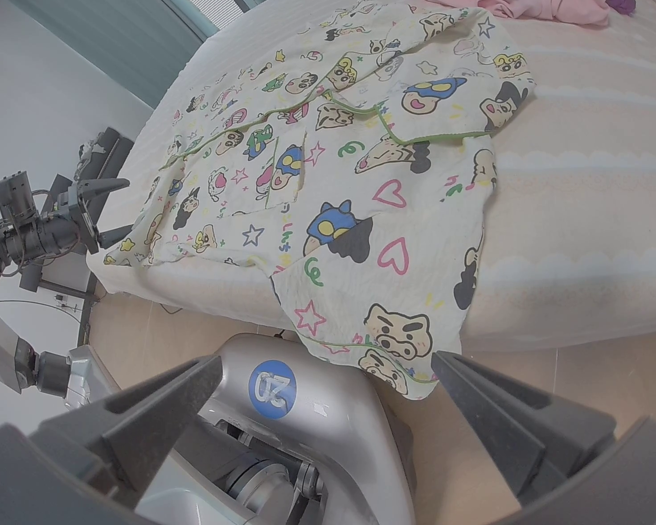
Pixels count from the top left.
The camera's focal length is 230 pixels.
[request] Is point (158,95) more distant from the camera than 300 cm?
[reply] No.
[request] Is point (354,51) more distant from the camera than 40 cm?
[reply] No.
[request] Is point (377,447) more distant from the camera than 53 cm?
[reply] No.
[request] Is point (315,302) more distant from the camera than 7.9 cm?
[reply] Yes.
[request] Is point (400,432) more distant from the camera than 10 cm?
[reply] Yes.
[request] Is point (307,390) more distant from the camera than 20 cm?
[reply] Yes.
